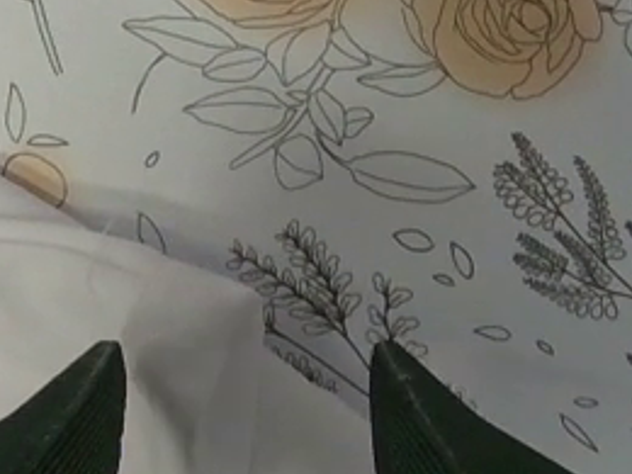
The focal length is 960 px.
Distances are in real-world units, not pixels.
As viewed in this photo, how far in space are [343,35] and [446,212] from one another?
0.034 metres

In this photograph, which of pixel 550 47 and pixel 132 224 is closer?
pixel 550 47

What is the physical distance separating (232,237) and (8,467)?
8.3 cm

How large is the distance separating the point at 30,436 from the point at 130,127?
78 mm

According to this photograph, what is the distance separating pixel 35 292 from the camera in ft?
0.590

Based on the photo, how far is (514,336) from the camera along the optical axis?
0.167 meters

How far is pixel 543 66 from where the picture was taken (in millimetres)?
151

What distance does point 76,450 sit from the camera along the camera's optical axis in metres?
0.105

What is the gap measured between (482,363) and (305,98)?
56mm

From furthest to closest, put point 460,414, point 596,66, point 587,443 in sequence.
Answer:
point 587,443
point 596,66
point 460,414

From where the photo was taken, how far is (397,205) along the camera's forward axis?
0.163 metres

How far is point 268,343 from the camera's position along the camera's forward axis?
17.6 centimetres

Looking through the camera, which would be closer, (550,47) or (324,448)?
(550,47)

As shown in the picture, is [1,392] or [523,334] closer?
[523,334]

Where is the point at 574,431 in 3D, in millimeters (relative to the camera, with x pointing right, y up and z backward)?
(45, -34, -171)

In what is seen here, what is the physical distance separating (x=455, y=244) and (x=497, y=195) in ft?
0.036

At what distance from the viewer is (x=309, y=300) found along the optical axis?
0.563ft

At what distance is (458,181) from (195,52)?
4.9 centimetres

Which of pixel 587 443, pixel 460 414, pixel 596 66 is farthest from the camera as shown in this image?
pixel 587 443

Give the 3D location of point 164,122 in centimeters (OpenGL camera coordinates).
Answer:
(-2.7, 2.0, -16.5)

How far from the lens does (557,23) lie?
0.489 feet

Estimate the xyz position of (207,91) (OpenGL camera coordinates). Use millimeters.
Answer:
(-19, 25, -162)

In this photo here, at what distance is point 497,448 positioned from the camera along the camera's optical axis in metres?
0.101
